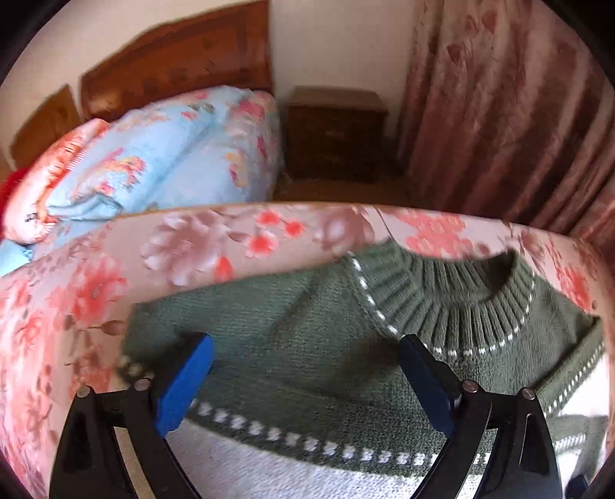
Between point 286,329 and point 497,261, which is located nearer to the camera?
point 286,329

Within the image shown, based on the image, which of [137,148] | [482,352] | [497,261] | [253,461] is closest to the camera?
[253,461]

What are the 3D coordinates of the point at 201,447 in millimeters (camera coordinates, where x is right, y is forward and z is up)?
(-47, 75, -81)

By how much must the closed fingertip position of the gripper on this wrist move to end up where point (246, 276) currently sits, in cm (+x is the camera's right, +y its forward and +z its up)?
(-3.7, 1.4, 2.9)

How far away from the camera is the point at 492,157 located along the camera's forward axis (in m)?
0.44

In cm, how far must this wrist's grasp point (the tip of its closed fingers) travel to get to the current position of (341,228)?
7.5

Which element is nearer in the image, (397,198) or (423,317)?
(423,317)

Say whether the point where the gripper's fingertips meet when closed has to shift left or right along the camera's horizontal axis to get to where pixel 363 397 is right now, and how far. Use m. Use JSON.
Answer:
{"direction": "right", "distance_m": 0.027}

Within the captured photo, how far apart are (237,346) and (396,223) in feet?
0.45

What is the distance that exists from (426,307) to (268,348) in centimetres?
8.7

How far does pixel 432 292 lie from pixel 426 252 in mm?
40

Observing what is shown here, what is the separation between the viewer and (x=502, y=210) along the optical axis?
1.473 ft

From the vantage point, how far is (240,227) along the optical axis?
167mm

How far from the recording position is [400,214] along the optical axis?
171 millimetres

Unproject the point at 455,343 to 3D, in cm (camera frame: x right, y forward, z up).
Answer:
(8.2, 10.6, -4.2)

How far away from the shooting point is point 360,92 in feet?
3.21

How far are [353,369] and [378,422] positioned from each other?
0.03 meters

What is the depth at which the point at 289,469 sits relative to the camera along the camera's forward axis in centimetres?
7.2

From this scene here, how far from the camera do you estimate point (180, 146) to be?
57.1 centimetres

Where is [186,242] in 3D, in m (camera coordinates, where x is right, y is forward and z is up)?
(-0.089, 0.161, 0.019)

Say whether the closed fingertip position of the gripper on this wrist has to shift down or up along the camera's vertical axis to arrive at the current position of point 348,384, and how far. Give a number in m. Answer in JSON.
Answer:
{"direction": "down", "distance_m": 0.019}

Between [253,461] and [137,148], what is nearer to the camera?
[253,461]

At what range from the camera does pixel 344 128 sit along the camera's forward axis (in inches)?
37.33

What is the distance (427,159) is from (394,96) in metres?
0.54

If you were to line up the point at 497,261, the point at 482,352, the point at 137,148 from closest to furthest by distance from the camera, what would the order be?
the point at 482,352
the point at 497,261
the point at 137,148

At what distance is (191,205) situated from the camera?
490mm

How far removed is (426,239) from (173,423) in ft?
0.60
